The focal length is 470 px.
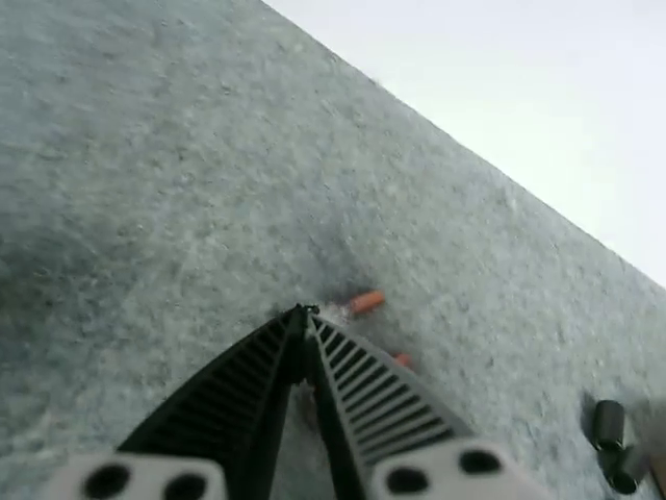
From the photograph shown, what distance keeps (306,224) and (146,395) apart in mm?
128

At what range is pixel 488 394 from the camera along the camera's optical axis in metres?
0.28

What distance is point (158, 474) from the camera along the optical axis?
71 mm

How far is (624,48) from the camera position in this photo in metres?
0.34

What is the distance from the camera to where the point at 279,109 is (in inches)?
12.32

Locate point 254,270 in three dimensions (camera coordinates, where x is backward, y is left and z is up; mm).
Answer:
(-240, 41, -10)

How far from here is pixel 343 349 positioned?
112 millimetres

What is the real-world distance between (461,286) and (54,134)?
0.820 ft

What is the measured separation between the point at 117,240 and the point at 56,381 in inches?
2.58

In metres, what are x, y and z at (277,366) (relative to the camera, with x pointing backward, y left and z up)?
(-0.106, 0.013, -0.026)

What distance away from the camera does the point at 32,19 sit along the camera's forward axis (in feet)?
0.82

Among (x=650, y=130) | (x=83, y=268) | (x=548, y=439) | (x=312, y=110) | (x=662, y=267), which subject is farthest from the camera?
(x=662, y=267)

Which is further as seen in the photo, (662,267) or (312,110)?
(662,267)

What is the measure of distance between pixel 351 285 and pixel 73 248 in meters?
0.14

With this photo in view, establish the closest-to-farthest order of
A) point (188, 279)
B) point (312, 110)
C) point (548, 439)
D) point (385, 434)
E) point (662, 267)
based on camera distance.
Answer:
point (385, 434) < point (188, 279) < point (548, 439) < point (312, 110) < point (662, 267)

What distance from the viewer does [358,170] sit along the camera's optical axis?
1.063ft

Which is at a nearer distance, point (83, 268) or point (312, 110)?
point (83, 268)

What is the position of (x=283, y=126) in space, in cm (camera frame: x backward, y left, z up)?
(-30.7, 3.3, 8.1)

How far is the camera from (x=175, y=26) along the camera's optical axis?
30.3cm

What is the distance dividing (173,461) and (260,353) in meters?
0.04

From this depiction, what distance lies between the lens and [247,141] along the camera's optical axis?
0.28 metres

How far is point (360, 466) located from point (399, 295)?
20.9 cm

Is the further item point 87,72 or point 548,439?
point 548,439
